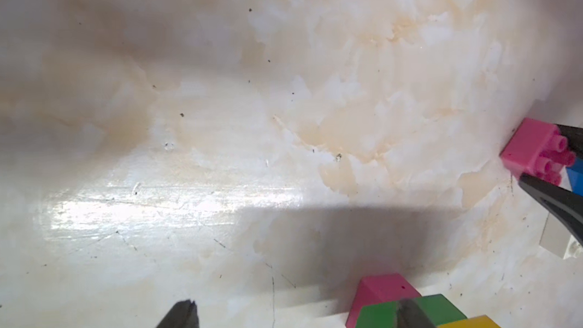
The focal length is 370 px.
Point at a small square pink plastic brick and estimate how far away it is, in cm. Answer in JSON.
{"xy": [536, 153], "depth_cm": 22.7}
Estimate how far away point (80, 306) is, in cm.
13.4
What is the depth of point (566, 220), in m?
0.225
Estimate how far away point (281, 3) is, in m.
0.138
